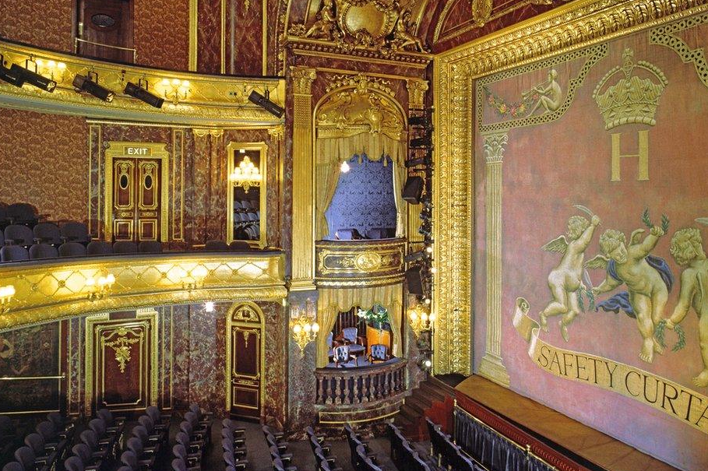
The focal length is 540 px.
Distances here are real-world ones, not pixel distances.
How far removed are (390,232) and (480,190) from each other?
3.07 meters

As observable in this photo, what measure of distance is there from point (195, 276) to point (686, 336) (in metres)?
8.12

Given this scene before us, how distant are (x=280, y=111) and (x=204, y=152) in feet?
7.09

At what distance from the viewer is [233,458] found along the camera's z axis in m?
8.58

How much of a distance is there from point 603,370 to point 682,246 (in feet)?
7.39

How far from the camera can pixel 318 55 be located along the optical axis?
34.7ft

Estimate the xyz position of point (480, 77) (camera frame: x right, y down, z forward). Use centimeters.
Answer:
(254, -318, 1082)

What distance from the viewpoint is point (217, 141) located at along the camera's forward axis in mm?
11482

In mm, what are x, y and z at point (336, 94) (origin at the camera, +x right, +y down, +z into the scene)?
(-346, -2843, 10820)

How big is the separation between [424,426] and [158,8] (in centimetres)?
1033

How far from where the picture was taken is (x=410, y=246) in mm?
11438

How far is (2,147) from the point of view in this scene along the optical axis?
10.4 metres

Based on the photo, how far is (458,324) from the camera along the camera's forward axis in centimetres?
1113

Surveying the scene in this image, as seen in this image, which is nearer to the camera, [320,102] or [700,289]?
[700,289]

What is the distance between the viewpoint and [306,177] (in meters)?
10.6

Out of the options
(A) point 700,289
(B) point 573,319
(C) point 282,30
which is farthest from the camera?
(C) point 282,30

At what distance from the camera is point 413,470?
8.69m

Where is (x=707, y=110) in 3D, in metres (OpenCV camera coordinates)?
(4.57, -1.61, 6.96)

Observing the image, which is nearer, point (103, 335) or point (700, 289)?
point (700, 289)

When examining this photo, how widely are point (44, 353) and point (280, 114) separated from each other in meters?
6.84

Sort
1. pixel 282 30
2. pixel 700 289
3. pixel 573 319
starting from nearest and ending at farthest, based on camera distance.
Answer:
pixel 700 289, pixel 573 319, pixel 282 30

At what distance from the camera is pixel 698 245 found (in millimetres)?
7030

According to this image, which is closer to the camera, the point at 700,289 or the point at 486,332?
the point at 700,289
